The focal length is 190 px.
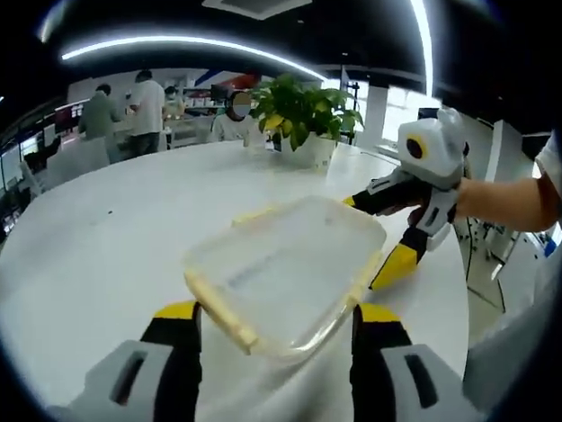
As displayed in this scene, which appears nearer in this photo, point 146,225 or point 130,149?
point 146,225

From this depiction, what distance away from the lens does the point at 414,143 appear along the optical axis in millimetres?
150

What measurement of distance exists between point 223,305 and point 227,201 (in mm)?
287

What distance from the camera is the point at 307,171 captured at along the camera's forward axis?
589 millimetres

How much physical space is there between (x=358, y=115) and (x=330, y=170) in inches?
8.91

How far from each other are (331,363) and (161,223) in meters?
0.30

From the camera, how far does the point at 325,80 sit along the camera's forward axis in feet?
16.56

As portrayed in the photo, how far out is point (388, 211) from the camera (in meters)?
0.22

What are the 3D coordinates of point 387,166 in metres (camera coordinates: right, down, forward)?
(0.616, -0.265, 0.957)

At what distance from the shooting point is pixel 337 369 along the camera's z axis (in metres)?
0.11

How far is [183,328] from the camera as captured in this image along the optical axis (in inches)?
2.66

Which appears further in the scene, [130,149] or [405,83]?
[405,83]

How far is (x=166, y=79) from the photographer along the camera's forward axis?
385.9 centimetres

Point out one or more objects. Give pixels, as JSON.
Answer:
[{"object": "round white table", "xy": [101, 237]}]

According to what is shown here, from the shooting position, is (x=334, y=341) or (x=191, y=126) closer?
(x=334, y=341)

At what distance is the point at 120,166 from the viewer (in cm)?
57.9

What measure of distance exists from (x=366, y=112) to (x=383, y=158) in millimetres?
4533

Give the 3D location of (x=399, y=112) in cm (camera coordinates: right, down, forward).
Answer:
(328.0, -275.4, 394.9)
